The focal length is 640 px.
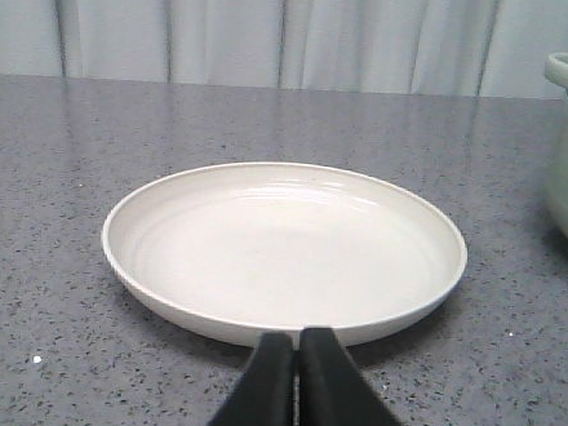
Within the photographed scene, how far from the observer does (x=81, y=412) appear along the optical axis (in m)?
0.258

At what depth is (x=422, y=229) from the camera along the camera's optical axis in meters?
0.382

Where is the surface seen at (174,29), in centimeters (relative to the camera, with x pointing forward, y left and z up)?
(74.1, 12.6, 21.3)

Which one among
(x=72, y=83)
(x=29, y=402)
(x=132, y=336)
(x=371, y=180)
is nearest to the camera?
(x=29, y=402)

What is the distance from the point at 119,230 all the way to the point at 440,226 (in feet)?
0.601

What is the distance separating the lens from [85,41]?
730 mm

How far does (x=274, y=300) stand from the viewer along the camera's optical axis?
1.073 feet

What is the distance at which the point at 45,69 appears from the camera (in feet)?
2.444

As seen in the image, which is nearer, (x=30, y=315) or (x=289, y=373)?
(x=289, y=373)

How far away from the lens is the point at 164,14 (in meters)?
0.729

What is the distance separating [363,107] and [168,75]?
23.6cm

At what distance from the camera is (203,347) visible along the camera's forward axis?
0.297 metres

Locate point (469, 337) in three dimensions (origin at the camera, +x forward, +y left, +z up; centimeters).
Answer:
(31.7, -9.2, -6.2)

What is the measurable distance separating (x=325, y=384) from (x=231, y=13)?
681 millimetres

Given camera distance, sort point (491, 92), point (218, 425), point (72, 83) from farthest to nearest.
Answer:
1. point (491, 92)
2. point (72, 83)
3. point (218, 425)

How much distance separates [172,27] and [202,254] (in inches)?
17.83

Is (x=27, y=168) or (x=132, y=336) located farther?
(x=27, y=168)

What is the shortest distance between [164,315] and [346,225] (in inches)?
5.97

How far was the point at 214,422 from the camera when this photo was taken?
84 millimetres

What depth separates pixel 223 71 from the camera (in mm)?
754

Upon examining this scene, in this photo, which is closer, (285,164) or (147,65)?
(285,164)

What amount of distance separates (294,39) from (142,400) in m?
0.563

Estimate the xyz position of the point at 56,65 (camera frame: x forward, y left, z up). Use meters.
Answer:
(0.743, 0.262, 0.170)
